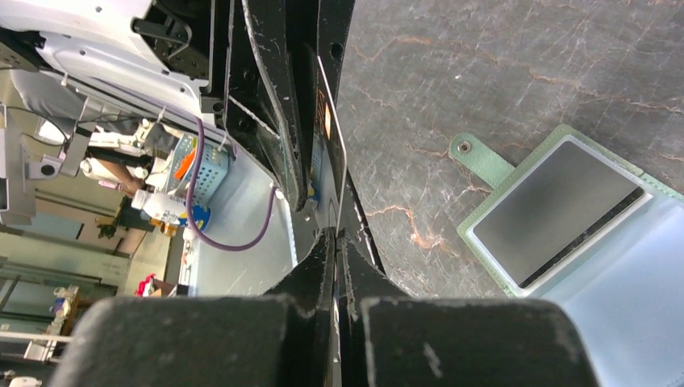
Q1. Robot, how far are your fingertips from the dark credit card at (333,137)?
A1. ~4.3 cm.

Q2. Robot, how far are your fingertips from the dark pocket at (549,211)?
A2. ~15.6 cm.

